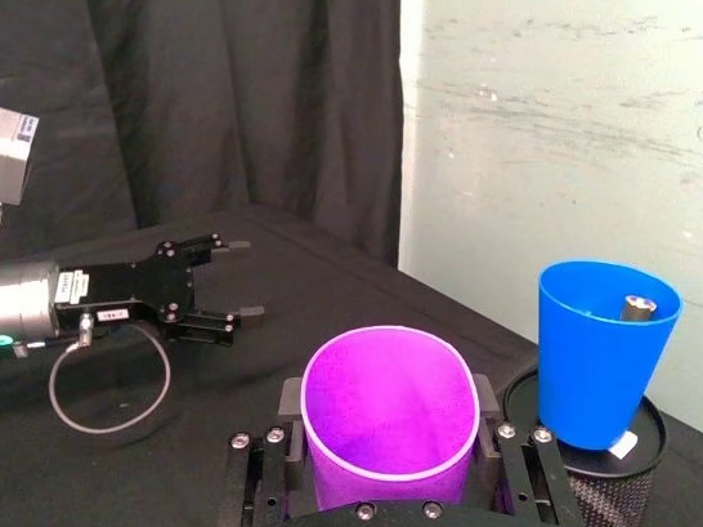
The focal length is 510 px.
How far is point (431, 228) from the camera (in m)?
1.03
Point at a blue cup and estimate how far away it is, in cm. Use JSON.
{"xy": [599, 358], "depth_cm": 22.4}
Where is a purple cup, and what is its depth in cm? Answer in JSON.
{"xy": [390, 407], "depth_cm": 17.0}
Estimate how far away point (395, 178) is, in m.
0.99
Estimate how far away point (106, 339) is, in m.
0.53
